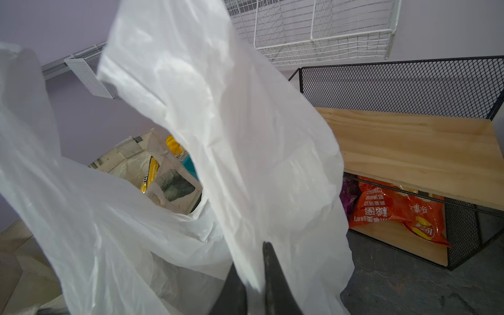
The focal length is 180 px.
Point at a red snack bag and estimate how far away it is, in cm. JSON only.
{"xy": [428, 225], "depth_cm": 30.1}
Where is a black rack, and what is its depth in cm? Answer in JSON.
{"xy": [454, 87], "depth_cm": 26.5}
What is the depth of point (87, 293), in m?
0.12
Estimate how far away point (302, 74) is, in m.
0.38
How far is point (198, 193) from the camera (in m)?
0.34
